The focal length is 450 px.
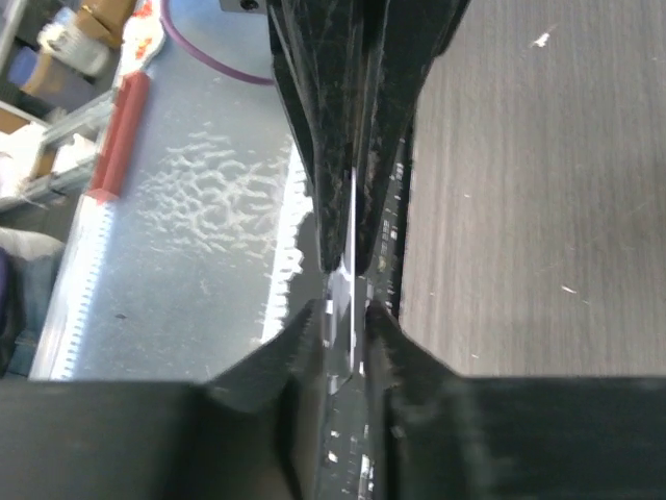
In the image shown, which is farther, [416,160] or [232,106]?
[232,106]

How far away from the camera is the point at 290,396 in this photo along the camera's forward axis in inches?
2.81

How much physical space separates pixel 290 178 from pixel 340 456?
25.5cm

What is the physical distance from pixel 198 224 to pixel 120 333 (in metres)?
0.169

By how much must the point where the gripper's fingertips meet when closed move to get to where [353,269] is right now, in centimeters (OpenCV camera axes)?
(0.3, -1.5, -2.6)

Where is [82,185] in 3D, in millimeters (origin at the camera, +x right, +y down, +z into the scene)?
(-400, -102, 733)

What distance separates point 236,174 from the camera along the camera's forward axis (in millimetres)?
501

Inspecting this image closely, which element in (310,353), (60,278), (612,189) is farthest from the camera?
(60,278)

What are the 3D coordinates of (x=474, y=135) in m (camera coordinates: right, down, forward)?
(0.108, -0.087, 0.340)

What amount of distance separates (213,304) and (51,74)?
3.358 meters

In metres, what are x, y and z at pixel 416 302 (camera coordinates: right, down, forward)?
(0.061, 0.038, 0.326)

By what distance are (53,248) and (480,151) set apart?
92.9 cm

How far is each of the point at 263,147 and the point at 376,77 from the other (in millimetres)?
398

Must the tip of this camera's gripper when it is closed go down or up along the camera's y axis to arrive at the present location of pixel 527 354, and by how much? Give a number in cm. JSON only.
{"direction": "down", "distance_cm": 4.4}

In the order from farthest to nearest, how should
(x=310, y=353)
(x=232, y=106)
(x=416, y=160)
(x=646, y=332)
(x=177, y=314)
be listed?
1. (x=232, y=106)
2. (x=177, y=314)
3. (x=416, y=160)
4. (x=646, y=332)
5. (x=310, y=353)

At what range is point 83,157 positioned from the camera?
2.428 ft

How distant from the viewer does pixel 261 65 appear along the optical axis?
53.7 cm

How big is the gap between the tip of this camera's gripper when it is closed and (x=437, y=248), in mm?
196

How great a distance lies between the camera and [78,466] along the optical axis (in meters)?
0.031

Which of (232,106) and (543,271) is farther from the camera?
(232,106)

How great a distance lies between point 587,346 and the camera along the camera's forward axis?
0.826 feet

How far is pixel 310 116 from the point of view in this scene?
0.357ft

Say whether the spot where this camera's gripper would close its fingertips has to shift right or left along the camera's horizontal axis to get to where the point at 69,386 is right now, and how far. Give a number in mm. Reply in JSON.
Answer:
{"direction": "left", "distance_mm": 23}

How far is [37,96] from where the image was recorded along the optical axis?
10.046 ft

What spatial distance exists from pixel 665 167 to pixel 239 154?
15.59 inches

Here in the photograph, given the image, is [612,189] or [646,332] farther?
[612,189]

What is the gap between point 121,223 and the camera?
24.86 inches
